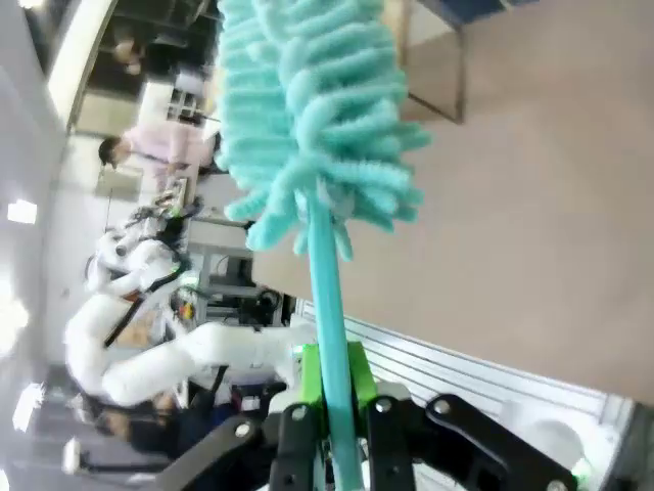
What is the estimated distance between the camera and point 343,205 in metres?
0.130

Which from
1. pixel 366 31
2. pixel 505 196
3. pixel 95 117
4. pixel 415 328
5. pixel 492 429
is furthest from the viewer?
pixel 95 117

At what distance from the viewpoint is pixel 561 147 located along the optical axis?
0.440 m

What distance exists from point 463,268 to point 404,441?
0.563 m

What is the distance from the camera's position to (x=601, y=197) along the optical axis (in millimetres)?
380

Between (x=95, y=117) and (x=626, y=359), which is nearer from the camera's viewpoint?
(x=626, y=359)

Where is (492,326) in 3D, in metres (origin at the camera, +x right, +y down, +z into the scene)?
(0.265, 0.108, 0.527)

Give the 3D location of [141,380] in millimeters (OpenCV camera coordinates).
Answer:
(-461, 317, 853)

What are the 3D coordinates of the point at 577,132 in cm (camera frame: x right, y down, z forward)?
(36.1, -17.4, 41.4)

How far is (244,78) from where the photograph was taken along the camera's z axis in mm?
134

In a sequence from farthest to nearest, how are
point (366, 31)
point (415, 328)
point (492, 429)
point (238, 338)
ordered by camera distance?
1. point (238, 338)
2. point (415, 328)
3. point (366, 31)
4. point (492, 429)

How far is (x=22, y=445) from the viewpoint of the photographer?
2541 millimetres

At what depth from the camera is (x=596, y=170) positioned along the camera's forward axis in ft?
1.272

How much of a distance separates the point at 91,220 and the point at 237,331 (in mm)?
3730

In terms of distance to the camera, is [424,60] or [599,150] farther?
[424,60]

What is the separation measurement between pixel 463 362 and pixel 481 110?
0.462m

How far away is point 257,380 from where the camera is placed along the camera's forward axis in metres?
2.266

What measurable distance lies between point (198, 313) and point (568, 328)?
2216 mm

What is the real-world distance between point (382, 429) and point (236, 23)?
0.544ft

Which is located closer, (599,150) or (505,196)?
(599,150)

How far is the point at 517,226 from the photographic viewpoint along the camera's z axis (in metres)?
0.508

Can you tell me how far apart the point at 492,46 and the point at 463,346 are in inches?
21.55

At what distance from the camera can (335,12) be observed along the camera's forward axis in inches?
4.84
